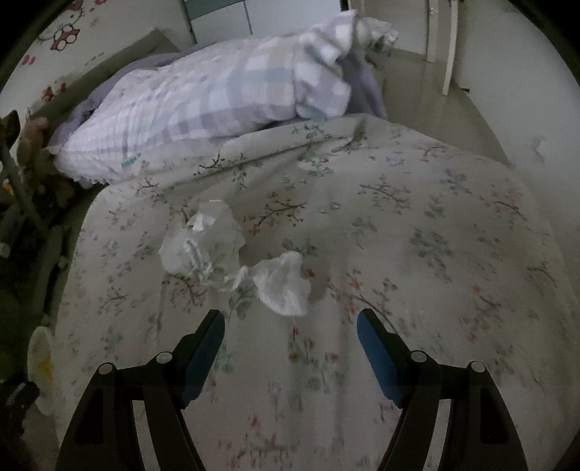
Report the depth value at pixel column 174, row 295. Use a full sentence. Along the camera's viewing axis, pixel column 174, row 295 is 7.1in out.
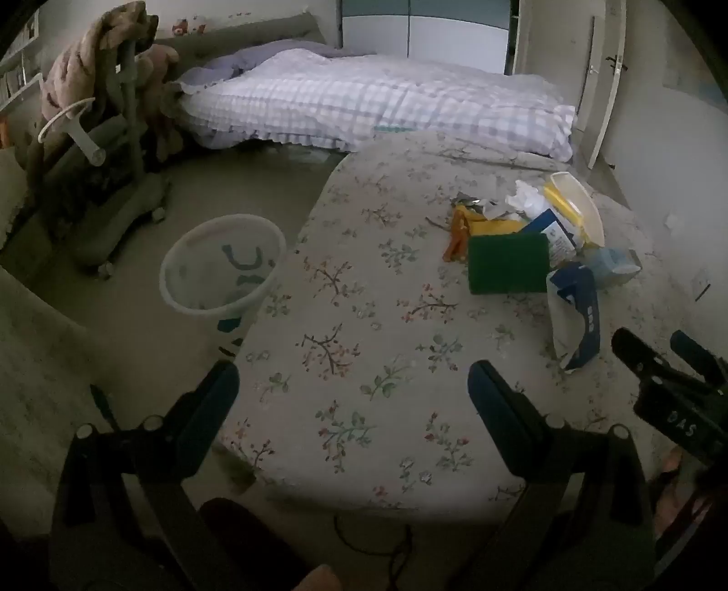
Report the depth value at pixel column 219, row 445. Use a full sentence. Along the camera's viewing axis, pixel column 219, row 445 is 7.5in out.
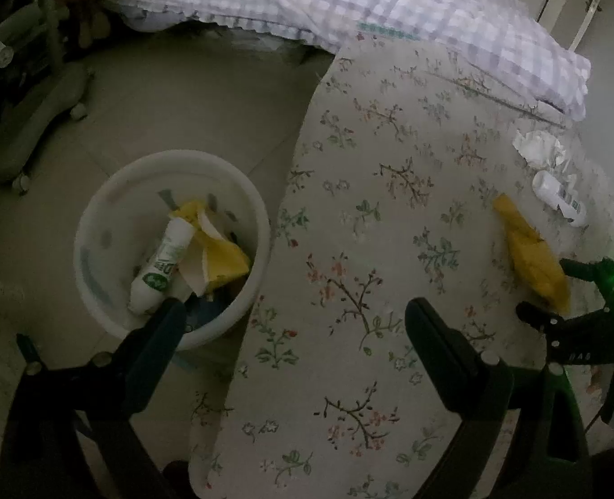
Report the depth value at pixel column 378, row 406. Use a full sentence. Along the camera's viewing axis, pixel column 378, row 406 is 6.3in out.
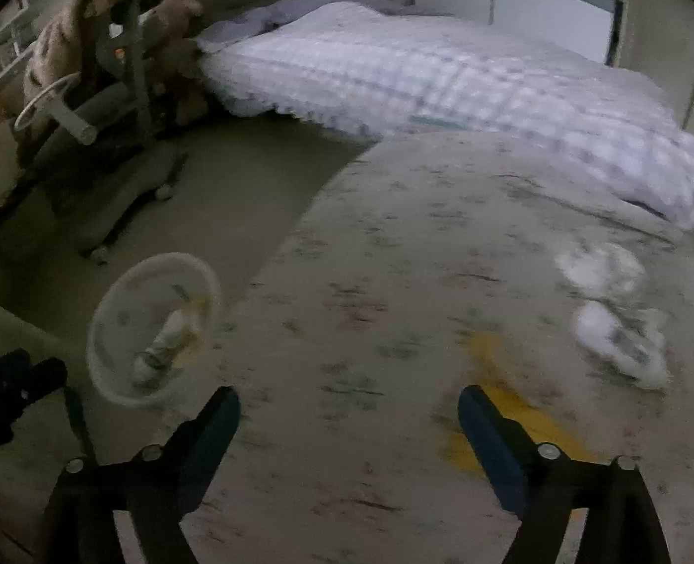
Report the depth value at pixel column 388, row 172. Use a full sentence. Along the camera's viewing axis, pixel column 388, row 172 is 13.5in out.
